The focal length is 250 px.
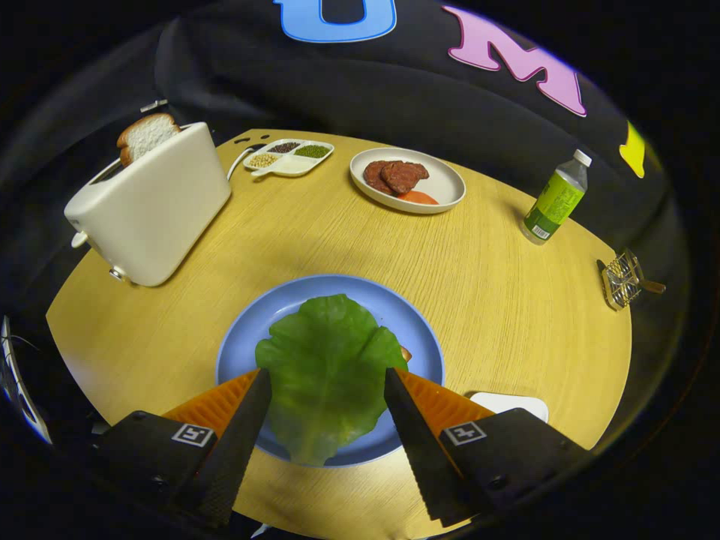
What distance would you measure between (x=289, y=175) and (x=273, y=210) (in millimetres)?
97

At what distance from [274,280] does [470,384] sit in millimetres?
252

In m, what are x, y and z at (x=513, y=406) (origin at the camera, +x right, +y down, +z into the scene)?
(0.171, 0.161, 0.184)

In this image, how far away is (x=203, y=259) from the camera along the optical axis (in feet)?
0.91

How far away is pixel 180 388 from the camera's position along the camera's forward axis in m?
0.18

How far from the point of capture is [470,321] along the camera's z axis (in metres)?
0.26

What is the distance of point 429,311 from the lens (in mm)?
261

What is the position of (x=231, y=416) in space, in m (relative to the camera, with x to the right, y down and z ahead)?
(-0.053, 0.072, 0.076)

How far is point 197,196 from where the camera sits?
0.25 meters

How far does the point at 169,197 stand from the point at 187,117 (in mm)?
724

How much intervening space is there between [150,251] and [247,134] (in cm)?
56.2

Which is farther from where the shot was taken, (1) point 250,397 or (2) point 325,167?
(2) point 325,167

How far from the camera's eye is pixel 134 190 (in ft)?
0.49

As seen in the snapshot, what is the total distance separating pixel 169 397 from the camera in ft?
0.55

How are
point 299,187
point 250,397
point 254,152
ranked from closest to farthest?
1. point 250,397
2. point 299,187
3. point 254,152

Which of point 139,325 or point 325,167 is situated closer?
point 139,325

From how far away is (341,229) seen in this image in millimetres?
327

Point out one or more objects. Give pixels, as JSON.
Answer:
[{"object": "bottle", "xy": [554, 199]}]
